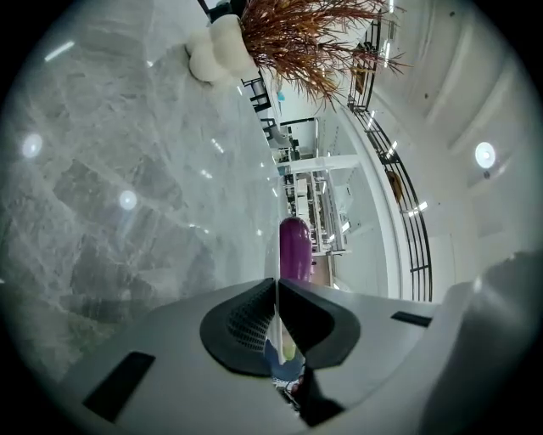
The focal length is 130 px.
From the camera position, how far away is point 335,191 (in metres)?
2.539

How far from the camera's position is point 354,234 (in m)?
3.825

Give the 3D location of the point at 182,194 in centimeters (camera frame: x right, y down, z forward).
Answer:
(-9.3, -2.2, 11.6)

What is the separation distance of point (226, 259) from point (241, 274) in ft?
0.172

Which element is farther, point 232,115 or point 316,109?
point 316,109

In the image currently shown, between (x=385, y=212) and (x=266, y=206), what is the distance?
2851 millimetres

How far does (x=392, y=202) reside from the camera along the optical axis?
204.9 cm

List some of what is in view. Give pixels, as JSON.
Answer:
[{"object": "eggplant", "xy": [294, 244]}]

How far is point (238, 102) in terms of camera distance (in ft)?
0.814

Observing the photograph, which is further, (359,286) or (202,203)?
(359,286)

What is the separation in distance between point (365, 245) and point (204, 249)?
4.147m

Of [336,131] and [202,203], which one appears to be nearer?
[202,203]

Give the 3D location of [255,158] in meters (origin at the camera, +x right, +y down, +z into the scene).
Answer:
(-0.049, -0.164, 0.348)

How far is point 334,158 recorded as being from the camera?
8.979 feet

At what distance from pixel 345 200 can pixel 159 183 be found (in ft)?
9.456

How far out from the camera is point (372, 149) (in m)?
2.492

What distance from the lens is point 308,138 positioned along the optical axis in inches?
255.79

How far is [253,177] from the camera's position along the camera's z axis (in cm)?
31.8
